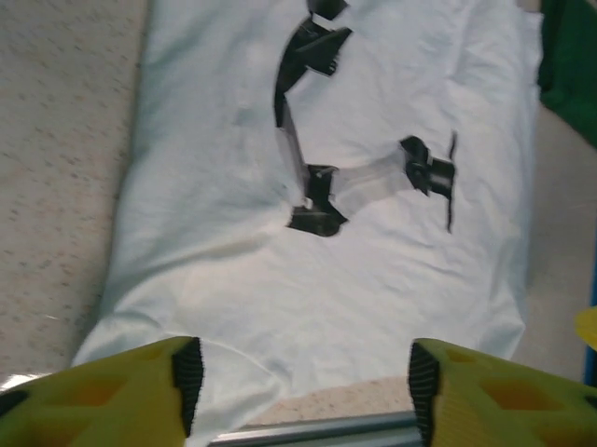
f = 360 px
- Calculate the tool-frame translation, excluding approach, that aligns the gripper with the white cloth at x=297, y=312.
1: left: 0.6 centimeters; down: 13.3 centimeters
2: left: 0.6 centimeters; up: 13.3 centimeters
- 1
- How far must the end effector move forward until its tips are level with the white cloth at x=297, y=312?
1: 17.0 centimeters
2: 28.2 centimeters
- 1
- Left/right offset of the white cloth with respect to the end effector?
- Left: 0.6 centimeters
